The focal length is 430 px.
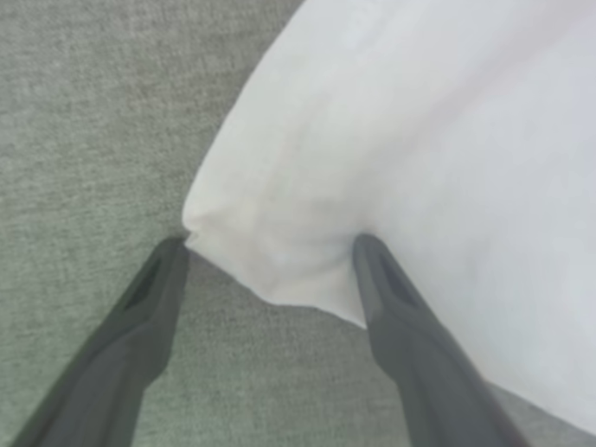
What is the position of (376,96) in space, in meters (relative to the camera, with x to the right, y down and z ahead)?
(0.017, -0.028, 0.093)

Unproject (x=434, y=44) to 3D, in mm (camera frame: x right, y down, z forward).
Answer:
(30, -39, 92)

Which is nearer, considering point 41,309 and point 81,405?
point 81,405

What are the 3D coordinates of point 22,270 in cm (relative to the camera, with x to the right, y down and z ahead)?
(-6.6, 1.1, 9.9)

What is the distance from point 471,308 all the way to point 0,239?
4.45 inches

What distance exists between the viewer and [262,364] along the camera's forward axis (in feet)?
0.34

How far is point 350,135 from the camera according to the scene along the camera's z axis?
9.4 centimetres

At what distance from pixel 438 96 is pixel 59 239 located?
0.306 feet

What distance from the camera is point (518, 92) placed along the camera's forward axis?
0.09 meters

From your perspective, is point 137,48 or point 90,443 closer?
point 90,443

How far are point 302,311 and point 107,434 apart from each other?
0.160ft

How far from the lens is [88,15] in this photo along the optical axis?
0.09 m

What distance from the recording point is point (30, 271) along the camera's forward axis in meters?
0.10

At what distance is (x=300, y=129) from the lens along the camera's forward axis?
3.68 inches

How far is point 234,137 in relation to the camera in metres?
0.09

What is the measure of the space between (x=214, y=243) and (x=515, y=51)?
0.08 meters

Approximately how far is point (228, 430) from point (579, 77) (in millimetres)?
117

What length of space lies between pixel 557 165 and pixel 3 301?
0.441ft

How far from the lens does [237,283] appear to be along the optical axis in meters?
0.10

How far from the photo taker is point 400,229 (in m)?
0.10
